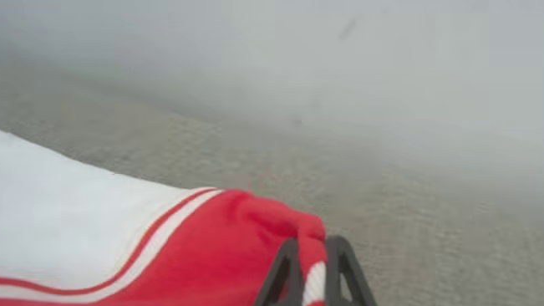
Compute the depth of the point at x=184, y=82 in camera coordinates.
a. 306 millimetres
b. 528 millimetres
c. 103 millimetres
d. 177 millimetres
a
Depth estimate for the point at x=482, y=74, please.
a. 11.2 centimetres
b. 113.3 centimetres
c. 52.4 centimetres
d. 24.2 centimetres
d
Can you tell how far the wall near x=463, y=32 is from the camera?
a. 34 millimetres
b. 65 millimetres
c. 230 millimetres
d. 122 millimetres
c
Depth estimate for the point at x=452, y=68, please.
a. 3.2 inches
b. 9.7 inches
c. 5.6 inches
b
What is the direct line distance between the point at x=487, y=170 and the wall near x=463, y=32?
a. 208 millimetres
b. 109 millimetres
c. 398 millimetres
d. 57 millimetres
b
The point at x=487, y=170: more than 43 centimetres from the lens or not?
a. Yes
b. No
b
